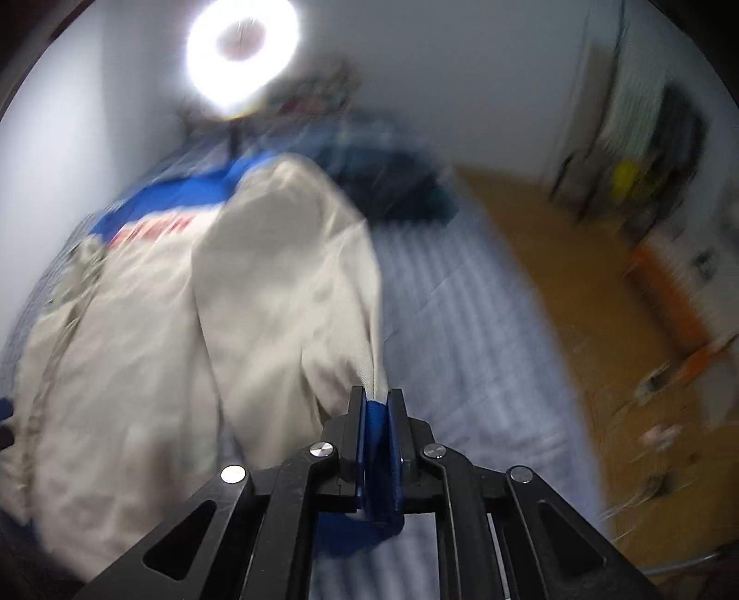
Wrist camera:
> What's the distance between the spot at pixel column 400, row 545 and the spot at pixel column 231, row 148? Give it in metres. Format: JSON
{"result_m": 0.834}
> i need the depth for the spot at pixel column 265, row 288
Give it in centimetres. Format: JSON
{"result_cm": 25.3}
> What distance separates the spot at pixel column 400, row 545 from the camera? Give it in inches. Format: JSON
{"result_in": 5.8}
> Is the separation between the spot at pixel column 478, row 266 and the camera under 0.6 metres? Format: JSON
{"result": true}
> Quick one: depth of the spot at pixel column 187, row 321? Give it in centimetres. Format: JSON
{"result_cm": 24.4}
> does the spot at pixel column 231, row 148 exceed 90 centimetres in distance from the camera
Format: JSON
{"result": false}
